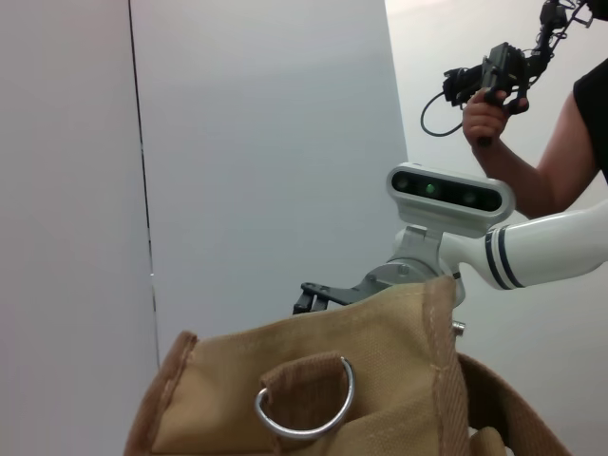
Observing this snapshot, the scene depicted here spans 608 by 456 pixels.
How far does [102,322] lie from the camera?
2.419 ft

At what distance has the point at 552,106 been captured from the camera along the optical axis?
255.7 centimetres

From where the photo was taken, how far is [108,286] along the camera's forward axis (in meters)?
0.764

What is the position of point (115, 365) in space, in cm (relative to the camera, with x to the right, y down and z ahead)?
(-23.5, 17.4, 75.4)

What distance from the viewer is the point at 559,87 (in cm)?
255.7

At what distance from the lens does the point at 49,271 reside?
25.63 inches

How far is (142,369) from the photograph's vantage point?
32.36 inches

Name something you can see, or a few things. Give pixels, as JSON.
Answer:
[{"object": "ring", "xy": [304, 404]}, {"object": "person", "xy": [560, 142]}]

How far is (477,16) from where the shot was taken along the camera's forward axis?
2953mm

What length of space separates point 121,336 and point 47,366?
15.4 centimetres

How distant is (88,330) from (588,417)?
83.98 inches

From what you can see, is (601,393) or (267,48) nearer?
(267,48)

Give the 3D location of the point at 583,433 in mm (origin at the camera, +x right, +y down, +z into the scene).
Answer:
(1093, 776, 2230)

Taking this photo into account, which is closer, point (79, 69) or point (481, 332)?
point (79, 69)

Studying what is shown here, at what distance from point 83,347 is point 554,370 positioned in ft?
6.805

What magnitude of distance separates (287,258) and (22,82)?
40.1 centimetres

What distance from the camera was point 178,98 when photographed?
900mm

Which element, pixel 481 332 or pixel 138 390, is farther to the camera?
pixel 481 332
